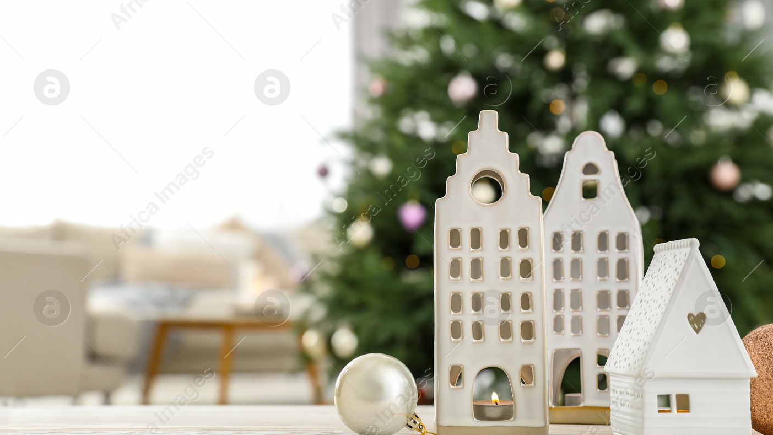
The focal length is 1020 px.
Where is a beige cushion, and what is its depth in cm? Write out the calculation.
Location: (174, 267)
Opposite edges: (120, 262), (235, 274)
Apparent size = sqrt((235 - 120)**2 + (274 - 262)**2) = 116 px
True size ~ 53.4 cm
Distance = focal length * true size / apparent size = 1020 * 53.4 / 116 = 469.6 cm
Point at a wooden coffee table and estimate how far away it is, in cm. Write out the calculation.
Location: (226, 347)
Opposite edges: (153, 342), (318, 368)
Apparent size = sqrt((318 - 153)**2 + (368 - 342)**2) = 167 px
True size ~ 61.2 cm
Distance = focal length * true size / apparent size = 1020 * 61.2 / 167 = 373.8 cm
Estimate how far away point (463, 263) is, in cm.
156.0
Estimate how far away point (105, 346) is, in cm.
358.0
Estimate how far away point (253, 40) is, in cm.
507.2
